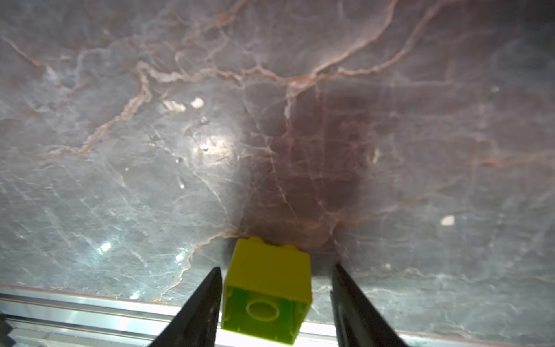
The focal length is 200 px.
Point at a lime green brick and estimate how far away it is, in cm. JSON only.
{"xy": [266, 283], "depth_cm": 7.1}
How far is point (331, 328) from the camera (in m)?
0.12
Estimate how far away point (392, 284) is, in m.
0.09
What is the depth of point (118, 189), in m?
0.09
